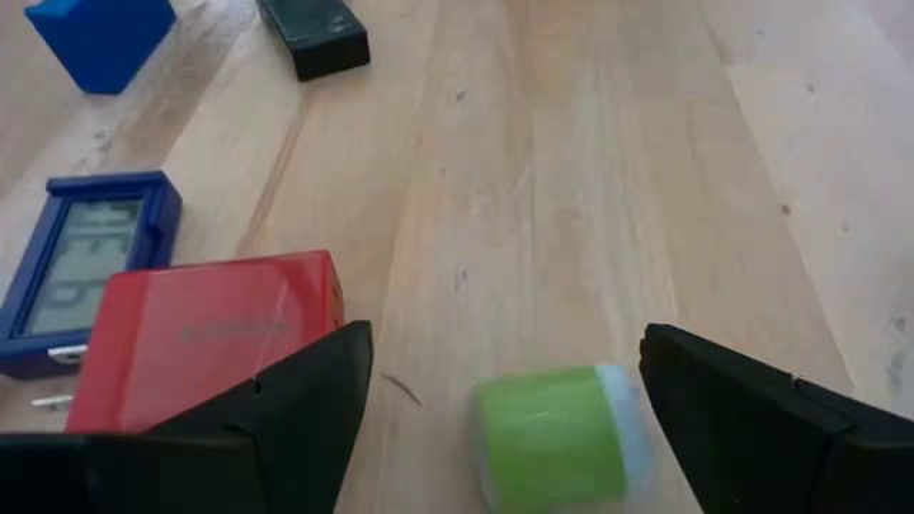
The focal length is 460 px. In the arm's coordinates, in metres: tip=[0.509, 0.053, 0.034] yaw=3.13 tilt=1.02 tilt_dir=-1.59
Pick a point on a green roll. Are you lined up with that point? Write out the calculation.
Green roll: pixel (550, 437)
Where the gripper would land if lowered vertically: (498, 371)
Gap right in the image ≈ 0.011 m
Gap up in the image ≈ -0.019 m
Image right, in the arm's axes = (cos(yaw), sin(yaw)) = (cos(3.13), sin(3.13)) = (-1.000, 0.012)
Image up, in the arm's axes = (-sin(yaw), cos(yaw)) = (-0.012, -1.000)
Move = gap right × image right + gap up × image up = 0.011 × (-1.000, 0.012) + (-0.019) × (-0.012, -1.000) = (-0.011, 0.019) m
New position = tip + move = (0.509, 0.053) + (-0.011, 0.019) = (0.498, 0.072) m
Length of the move = √((-0.011)² + 0.019²) = 0.022 m
Lined up (within 0.02 m)? 0.022 ≥ 0.02, so no
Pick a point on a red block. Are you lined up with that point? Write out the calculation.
Red block: pixel (200, 336)
Where the gripper would land if lowered vertically: (498, 371)
Gap right in the image ≈ -0.072 m
Gap up in the image ≈ 0.001 m
Image right, in the arm's axes = (cos(yaw), sin(yaw)) = (cos(3.13), sin(3.13)) = (-1.000, 0.012)
Image up, in the arm's axes = (-sin(yaw), cos(yaw)) = (-0.012, -1.000)
Move = gap right × image right + gap up × image up = -0.072 × (-1.000, 0.012) + 0.001 × (-0.012, -1.000) = (0.072, -0.002) m
New position = tip + move = (0.509, 0.053) + (0.072, -0.002) = (0.581, 0.051) m
Length of the move = √(0.072² + (-0.002)²) = 0.072 m
Lined up (within 0.02 m)? 0.072 ≥ 0.02, so no
